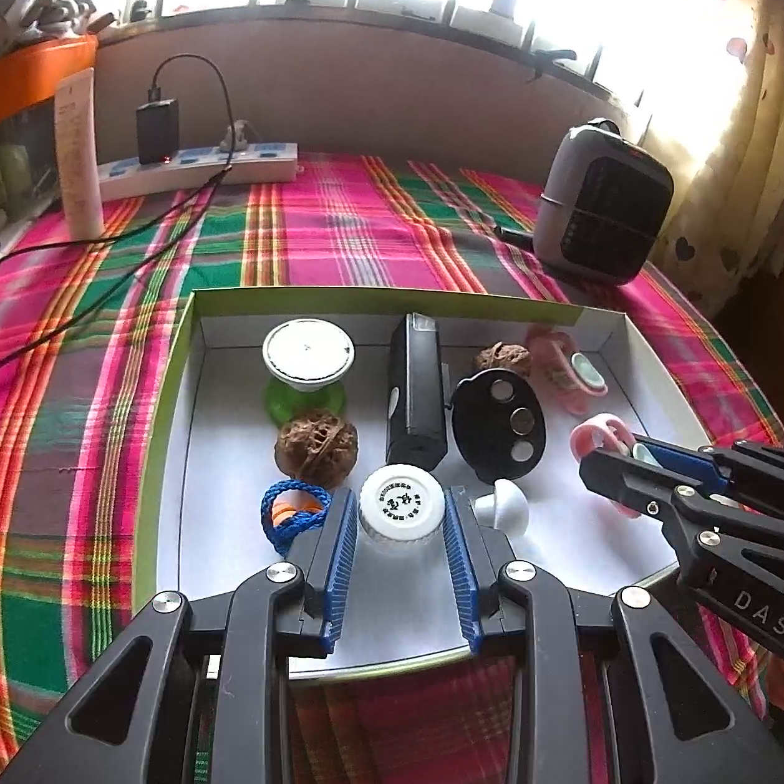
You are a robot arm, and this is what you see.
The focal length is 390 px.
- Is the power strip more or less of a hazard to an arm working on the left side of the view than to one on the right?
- more
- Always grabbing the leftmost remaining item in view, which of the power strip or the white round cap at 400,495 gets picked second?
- the white round cap
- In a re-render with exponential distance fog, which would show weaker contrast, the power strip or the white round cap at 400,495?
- the power strip
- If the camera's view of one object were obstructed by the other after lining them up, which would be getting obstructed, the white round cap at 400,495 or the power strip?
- the power strip
